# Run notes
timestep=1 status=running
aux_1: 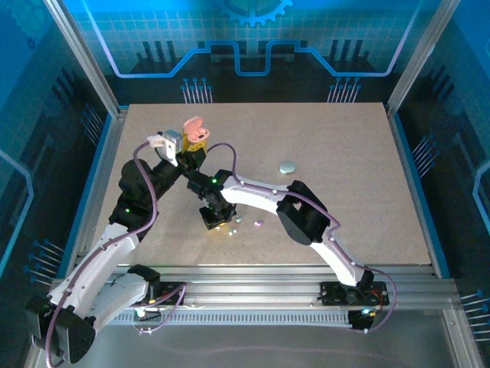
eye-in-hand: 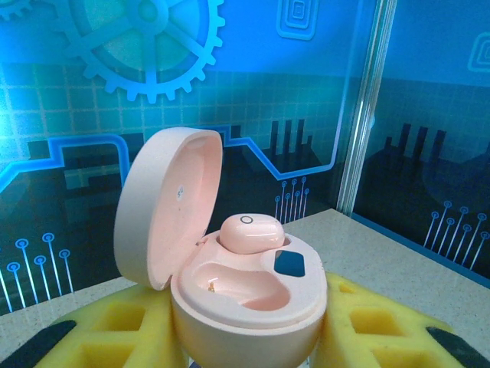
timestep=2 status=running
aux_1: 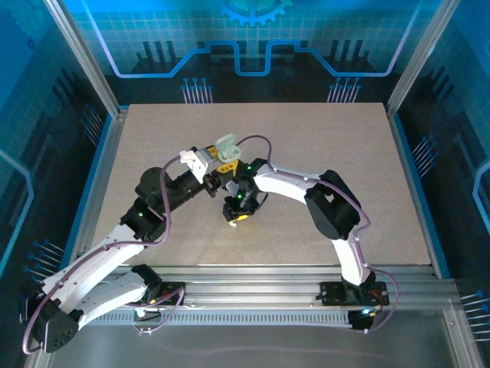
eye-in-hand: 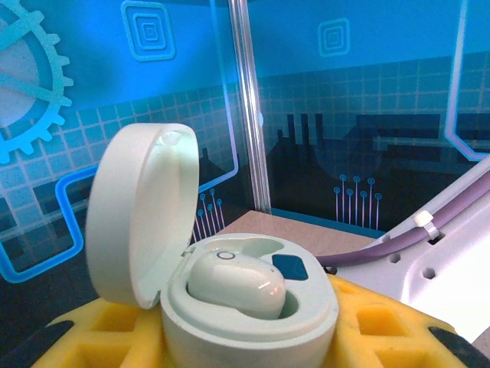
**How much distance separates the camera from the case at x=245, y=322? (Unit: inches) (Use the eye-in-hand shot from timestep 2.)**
It's about 2.0 inches away.

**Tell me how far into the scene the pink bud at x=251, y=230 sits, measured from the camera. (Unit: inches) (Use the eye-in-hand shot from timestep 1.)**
It's about 3.4 inches away.

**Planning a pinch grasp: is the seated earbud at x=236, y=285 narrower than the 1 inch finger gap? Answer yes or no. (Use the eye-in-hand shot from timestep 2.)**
Yes.

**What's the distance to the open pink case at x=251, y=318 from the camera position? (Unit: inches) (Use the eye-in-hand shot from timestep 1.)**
Maybe 2.4 inches.

